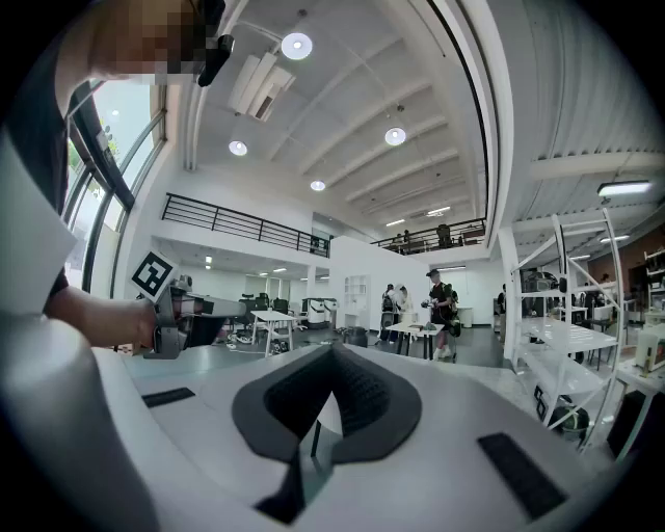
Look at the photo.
Question: Which is farther out, pixel (317, 134) or pixel (434, 218)? Answer in JSON.
Answer: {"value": "pixel (434, 218)"}

Question: Which is farther out, pixel (242, 287) or pixel (307, 183)? Answer in JSON.
Answer: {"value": "pixel (242, 287)"}

Question: Which is farther out, pixel (310, 340) or pixel (237, 292)? Answer in JSON.
Answer: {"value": "pixel (237, 292)"}

Question: How far are pixel (242, 287) and pixel (310, 340) from each other? [feet] No need to be exact. Answer in JSON.
Answer: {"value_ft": 22}

Question: Please report the distance between the lens and pixel (401, 280). [feet] No need to be exact. Answer in JSON.
Answer: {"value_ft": 14}

Question: Let me check the distance from pixel (307, 183) to pixel (317, 134). [feet] No need to be exact. Answer in JSON.
Answer: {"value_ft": 8}

